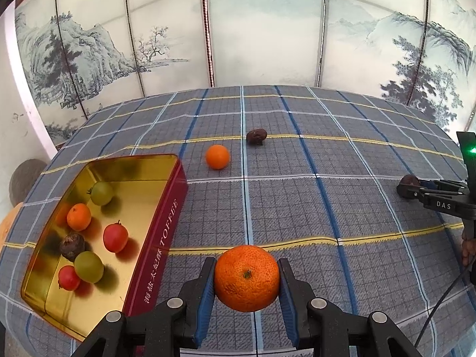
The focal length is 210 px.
A point one quarter of the way from the large orange mandarin at (247, 280) toward the green fruit at (87, 264) lies on which side of the large orange mandarin at (247, 280), left or right?
Answer: Left
If the camera panned right, would the dark fruit at (72, 245)'s distance from the centre of the view grow?
Answer: Yes
If the camera's view of one object were obstructed by the other after lining them up, which would be doing the obstructing, the large orange mandarin at (247, 280) or the dark fruit at (72, 245)?
Answer: The large orange mandarin
Which direction, left or right, would the large orange mandarin at (247, 280) need to go to end up on the other side of the green fruit at (87, 264) as seen by the camera?
Answer: Left
Is it true that the dark fruit at (72, 245) is anywhere but the left half of the image?
Answer: No
